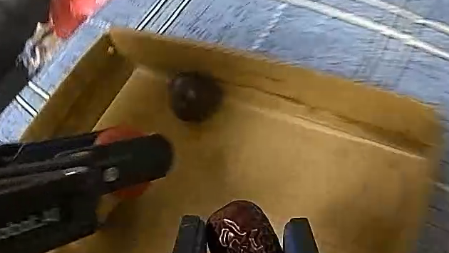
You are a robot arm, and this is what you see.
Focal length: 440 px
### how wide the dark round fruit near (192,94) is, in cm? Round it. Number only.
3

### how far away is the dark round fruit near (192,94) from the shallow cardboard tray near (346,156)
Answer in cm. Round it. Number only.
9

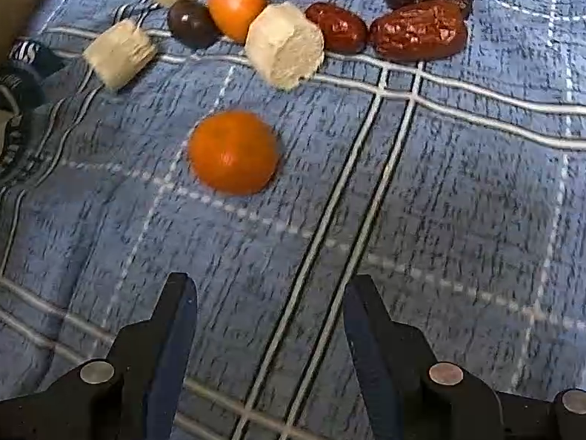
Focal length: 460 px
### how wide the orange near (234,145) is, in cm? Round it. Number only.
4

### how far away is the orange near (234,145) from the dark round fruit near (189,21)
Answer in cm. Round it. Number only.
8

